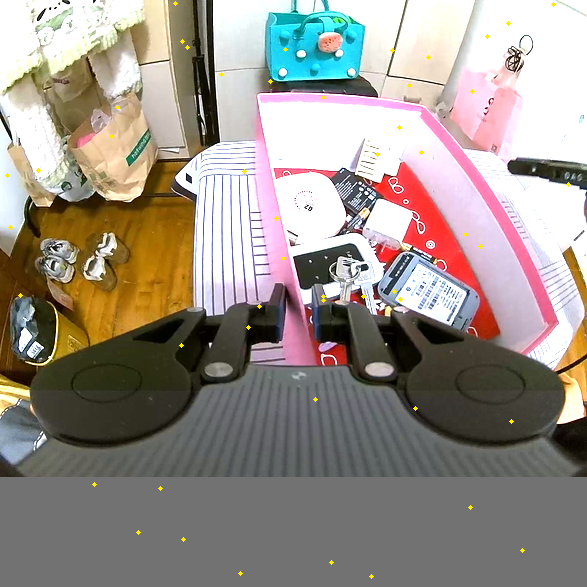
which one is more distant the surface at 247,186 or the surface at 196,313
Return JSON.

{"result": "surface at 247,186"}

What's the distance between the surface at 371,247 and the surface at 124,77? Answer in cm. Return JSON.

{"result_cm": 106}

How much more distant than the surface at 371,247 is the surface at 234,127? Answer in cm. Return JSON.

{"result_cm": 79}

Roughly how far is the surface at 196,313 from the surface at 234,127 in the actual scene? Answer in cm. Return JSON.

{"result_cm": 110}

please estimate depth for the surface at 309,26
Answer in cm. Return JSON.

{"result_cm": 63}

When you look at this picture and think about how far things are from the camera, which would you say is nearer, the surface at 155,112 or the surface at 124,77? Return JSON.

{"result": "surface at 124,77"}

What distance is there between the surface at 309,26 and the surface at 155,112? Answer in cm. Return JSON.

{"result_cm": 77}

